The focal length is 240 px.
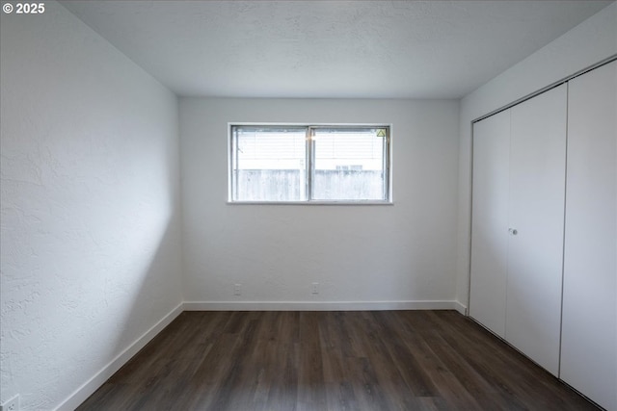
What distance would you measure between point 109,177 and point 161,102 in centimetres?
106

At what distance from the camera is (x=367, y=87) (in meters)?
2.48

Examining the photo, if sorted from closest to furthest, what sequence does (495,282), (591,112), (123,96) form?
(591,112) → (123,96) → (495,282)

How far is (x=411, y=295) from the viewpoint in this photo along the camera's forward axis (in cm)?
286

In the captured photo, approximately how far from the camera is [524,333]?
79.0 inches

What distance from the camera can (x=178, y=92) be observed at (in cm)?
266

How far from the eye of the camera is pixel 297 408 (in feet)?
4.96

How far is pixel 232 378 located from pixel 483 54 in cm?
310

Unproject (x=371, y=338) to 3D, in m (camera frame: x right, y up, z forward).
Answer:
(0.59, -1.24, 2.28)

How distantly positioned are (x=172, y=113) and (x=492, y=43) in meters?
2.94

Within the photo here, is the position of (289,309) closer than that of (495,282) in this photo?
No

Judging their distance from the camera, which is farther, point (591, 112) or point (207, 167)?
point (207, 167)

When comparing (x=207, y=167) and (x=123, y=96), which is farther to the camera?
(x=207, y=167)

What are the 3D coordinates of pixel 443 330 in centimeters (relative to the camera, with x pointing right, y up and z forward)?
(134, -124, 241)

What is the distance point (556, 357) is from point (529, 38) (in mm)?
2279

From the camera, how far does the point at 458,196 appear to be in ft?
9.33

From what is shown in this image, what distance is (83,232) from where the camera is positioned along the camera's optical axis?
157cm

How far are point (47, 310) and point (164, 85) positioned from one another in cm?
213

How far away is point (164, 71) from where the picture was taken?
86.7 inches

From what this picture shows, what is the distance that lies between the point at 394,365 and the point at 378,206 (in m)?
1.55

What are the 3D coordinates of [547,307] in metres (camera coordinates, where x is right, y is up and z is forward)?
(1.77, -0.76, 1.82)

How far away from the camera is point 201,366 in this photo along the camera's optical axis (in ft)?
6.20

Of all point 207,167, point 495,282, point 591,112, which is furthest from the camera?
point 207,167
